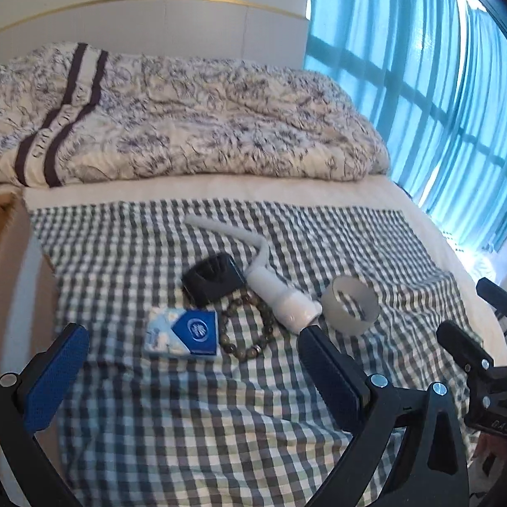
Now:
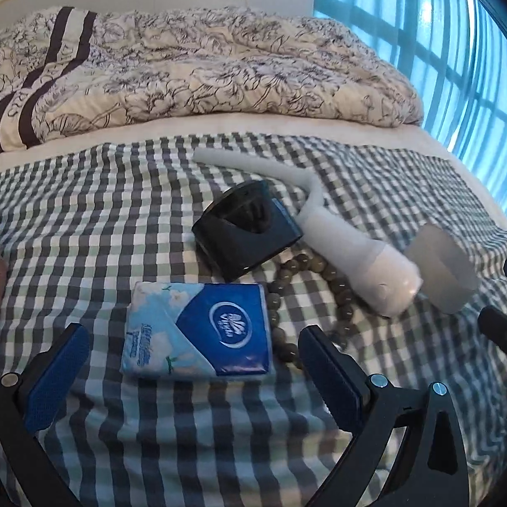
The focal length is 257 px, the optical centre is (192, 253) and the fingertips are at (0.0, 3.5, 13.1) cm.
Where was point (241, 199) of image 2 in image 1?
[210, 263]
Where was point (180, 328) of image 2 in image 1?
[173, 331]
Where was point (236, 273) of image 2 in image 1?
[204, 304]
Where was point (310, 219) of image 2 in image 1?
[252, 273]
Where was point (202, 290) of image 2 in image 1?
[185, 313]
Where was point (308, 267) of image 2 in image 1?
[249, 302]
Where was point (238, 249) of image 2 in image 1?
[205, 291]
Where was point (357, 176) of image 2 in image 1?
[300, 237]
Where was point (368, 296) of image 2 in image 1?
[282, 321]
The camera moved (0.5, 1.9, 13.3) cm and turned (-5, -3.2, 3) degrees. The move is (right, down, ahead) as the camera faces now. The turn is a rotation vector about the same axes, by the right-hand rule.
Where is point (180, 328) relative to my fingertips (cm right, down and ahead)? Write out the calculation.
Match in image 1: (173, 331)
Lens distortion: too large to triangulate
Depth by eye ≈ 12.2 cm
Right of the camera = (x - centre x) · depth / focal length = (180 - 192) · 12.2 / 257 = -0.6 cm
Down from the camera = (y - centre y) · depth / focal length = (328 - 253) · 12.2 / 257 = 3.6 cm
From the fingertips = (right, down, depth) - fingertips = (-0.6, 3.6, 12.2) - (0.0, 3.5, 13.1) = (-0.6, 0.1, -0.9) cm
Between the fingers? yes
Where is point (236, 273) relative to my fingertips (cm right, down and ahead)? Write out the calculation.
Match in image 1: (204, 304)
Lens distortion: small
Without the rotation = (204, 304) rotated by (5, 3.2, -3) degrees = (220, 280)
Shift in x = 220 - 236 = -16 px
Pixels from centre = 220 - 192 = 28 px
Depth = (focal length · move right - pixels from centre · move ahead) / shift = (257 · 0.5 - 28 · 13.3) / (-16) = (128.5 - 372.4) / (-16) = -243.9 / (-16) = 15.2 cm
Right of the camera = (x - centre x) · depth / focal length = (236 - 192) · 15.2 / 257 = 2.6 cm
Down from the camera = (y - centre y) · depth / focal length = (273 - 253) · 15.2 / 257 = 1.2 cm
From the fingertips = (right, down, depth) - fingertips = (2.6, 1.2, 15.2) - (0.0, 3.5, 13.1) = (2.6, -2.3, 2.1) cm
Between the fingers? no
